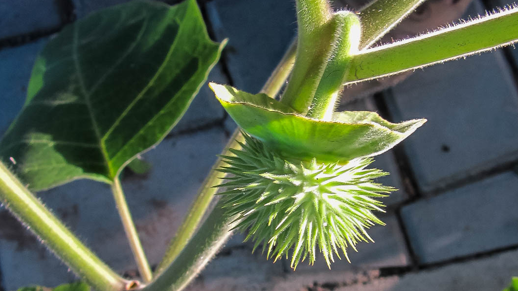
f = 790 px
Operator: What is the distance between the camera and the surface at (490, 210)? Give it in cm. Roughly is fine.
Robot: About 42 cm from the camera.
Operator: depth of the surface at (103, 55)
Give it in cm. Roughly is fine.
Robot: 29 cm.
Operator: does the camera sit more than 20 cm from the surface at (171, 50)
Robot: Yes
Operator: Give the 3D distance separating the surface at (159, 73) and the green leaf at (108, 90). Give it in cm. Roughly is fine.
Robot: About 2 cm, straight-line.
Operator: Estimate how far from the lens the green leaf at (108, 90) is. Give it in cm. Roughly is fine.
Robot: About 28 cm from the camera.
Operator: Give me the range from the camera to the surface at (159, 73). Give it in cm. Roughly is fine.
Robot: It's 28 cm away.
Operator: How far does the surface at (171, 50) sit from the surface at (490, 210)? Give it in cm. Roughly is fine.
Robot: That's roughly 22 cm.
